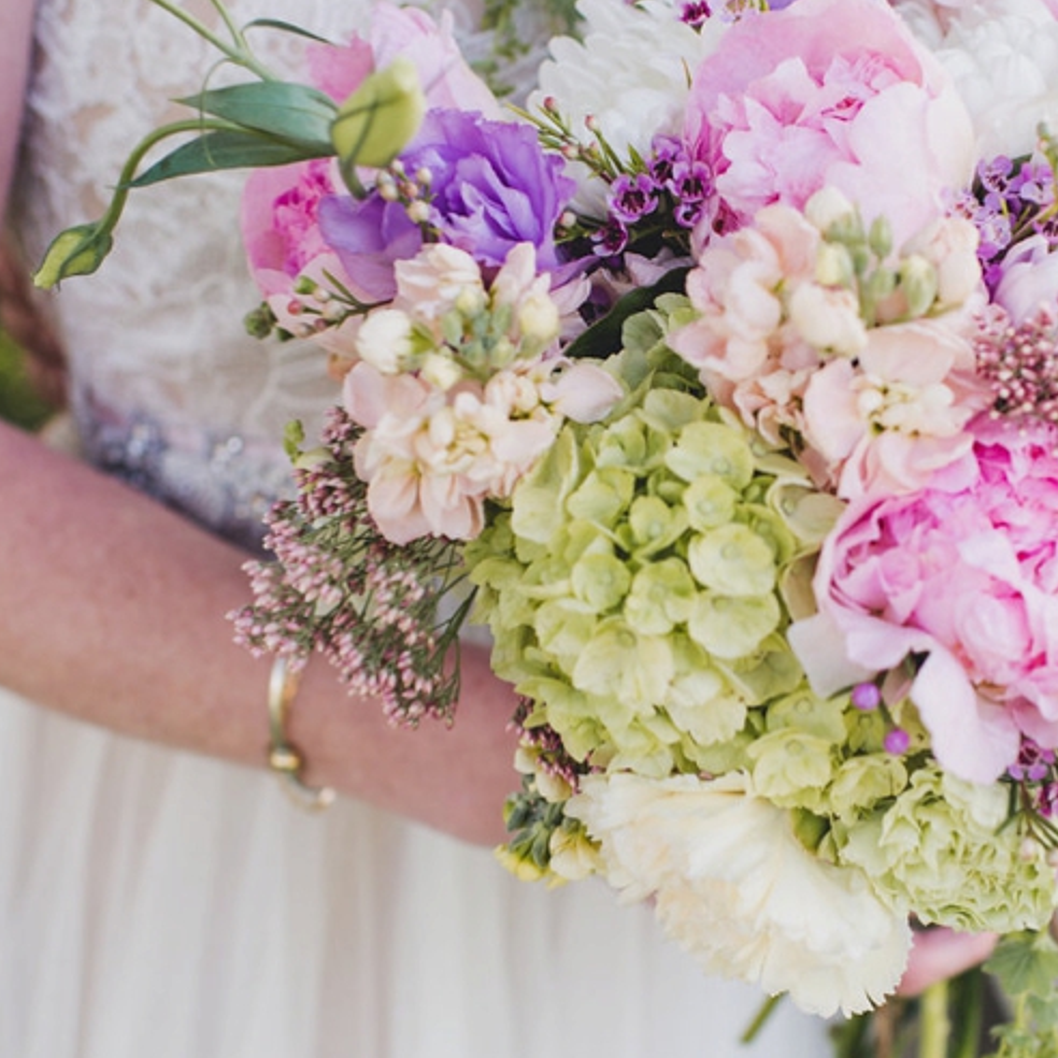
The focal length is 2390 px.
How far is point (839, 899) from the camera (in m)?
0.541
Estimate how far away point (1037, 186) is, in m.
0.537
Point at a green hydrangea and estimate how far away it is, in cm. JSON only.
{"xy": [665, 594], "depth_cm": 50.7}
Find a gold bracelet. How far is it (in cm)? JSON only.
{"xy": [282, 745], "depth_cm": 70.9}
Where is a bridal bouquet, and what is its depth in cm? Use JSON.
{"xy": [854, 407], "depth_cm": 50.1}
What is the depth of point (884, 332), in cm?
49.7
